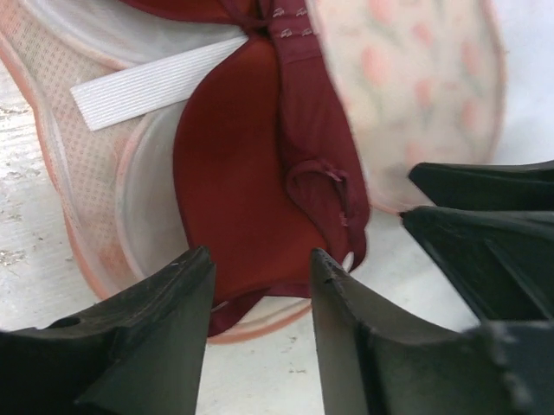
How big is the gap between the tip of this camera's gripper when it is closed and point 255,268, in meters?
0.06

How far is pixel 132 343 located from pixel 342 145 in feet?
0.60

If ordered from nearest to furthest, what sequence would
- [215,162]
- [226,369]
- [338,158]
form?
[215,162], [338,158], [226,369]

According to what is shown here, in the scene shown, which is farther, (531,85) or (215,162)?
(531,85)

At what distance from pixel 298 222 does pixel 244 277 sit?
45 millimetres

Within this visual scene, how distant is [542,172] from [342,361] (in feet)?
0.70

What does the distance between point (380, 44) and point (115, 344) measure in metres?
0.28

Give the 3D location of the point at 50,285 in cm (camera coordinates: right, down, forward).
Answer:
(-12.4, 4.3, 20.2)

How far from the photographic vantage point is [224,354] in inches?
10.00

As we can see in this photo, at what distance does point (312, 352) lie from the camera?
28.7 cm

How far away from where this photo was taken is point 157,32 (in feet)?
0.66

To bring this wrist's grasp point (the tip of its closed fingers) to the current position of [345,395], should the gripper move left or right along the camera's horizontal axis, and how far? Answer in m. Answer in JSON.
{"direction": "right", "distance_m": 0.021}

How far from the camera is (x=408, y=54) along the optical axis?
288 mm

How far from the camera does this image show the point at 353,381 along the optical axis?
6.6 cm

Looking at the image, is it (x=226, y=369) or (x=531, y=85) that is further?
(x=531, y=85)

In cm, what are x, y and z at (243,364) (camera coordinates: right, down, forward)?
(-2.4, 11.1, 26.2)

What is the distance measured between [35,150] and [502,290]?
23.7 centimetres

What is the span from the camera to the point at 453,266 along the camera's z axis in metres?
0.17

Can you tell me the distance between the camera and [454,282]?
17.3 cm

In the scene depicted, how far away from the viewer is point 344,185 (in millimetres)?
222

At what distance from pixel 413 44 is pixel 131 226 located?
24.5 cm

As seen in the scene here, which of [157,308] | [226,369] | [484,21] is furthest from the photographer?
[484,21]

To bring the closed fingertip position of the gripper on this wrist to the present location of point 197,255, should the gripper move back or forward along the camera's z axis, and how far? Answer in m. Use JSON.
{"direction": "back", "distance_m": 0.021}

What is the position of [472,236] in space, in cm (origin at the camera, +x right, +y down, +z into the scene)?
(8.6, 1.3, 16.6)

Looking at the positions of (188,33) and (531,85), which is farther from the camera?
(531,85)

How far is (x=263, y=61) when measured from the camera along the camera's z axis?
7.92 inches

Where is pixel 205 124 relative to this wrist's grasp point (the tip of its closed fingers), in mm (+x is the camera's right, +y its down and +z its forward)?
(-29, -61, 44)
